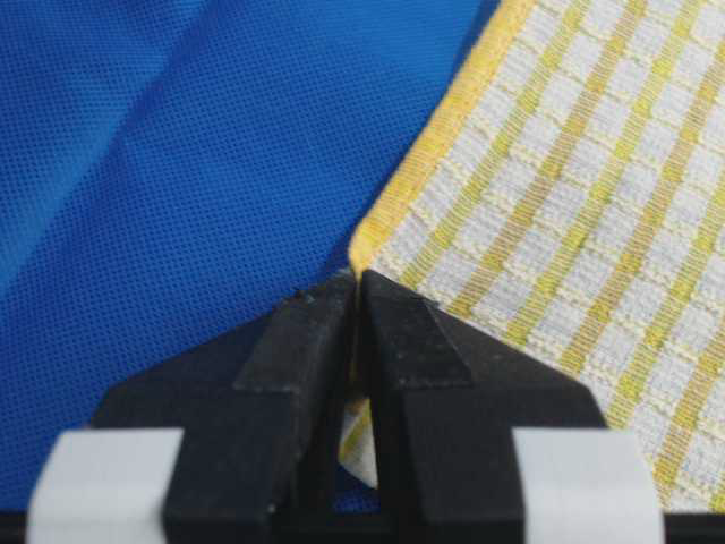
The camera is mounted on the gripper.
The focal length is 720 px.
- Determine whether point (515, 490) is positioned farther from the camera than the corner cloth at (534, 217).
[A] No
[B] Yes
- A
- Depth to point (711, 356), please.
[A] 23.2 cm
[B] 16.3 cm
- B
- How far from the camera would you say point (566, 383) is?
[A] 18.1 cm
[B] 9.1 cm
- B
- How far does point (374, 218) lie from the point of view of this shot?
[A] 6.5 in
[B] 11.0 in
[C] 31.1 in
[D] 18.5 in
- A
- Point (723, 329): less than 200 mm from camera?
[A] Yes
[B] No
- A
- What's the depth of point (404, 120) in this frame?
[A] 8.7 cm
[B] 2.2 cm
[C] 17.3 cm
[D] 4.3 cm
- C
